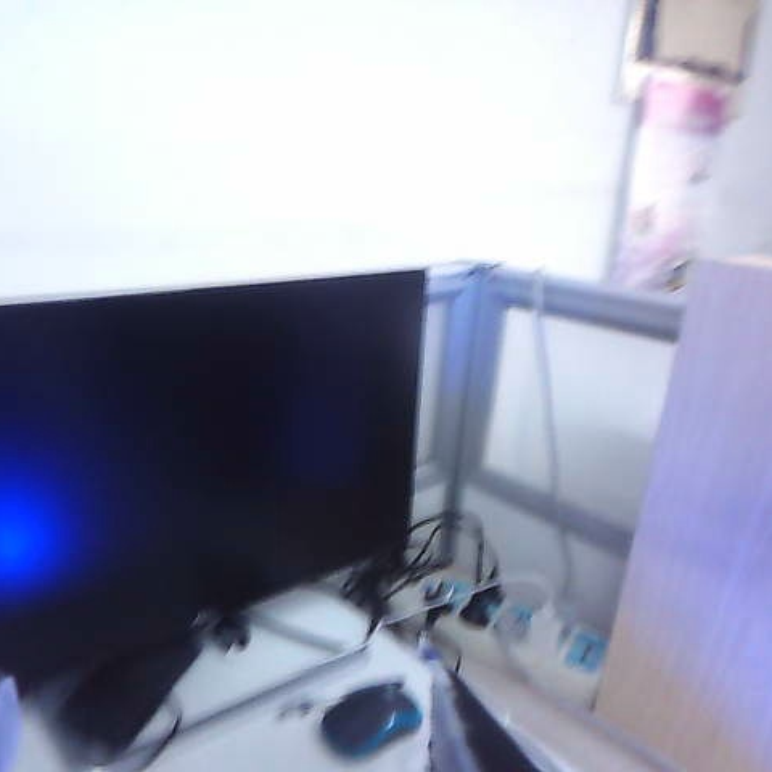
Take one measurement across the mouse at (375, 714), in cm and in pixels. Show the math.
Real size ≈ 8.5 cm
Edge pixels: (327, 740), (408, 698)
Size in pixels = √((408 - 327)² + (740 - 698)²) = 91 px
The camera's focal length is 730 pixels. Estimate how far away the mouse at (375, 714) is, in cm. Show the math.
Depth = focal length × real size / size in pixels = 730 × 8.5 / 91 = 68.2 cm
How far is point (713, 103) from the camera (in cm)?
120.7
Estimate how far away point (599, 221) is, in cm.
114.8
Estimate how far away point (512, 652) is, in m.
0.858
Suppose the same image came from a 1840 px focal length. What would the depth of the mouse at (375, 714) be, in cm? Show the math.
Depth = focal length × real size / size in pixels = 1840 × 8.5 / 91 = 171.9 cm
